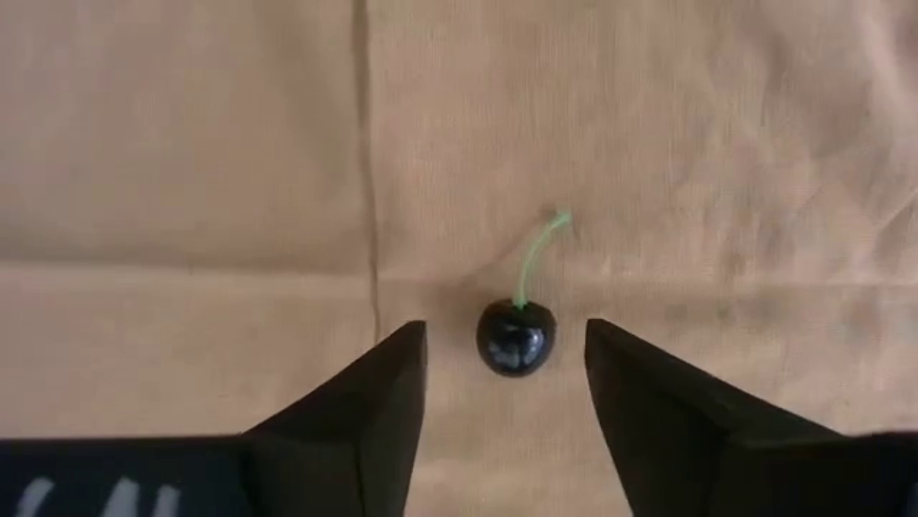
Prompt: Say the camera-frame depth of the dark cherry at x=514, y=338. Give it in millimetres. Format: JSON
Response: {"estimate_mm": 145}

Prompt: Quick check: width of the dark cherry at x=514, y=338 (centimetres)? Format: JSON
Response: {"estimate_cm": 2.4}

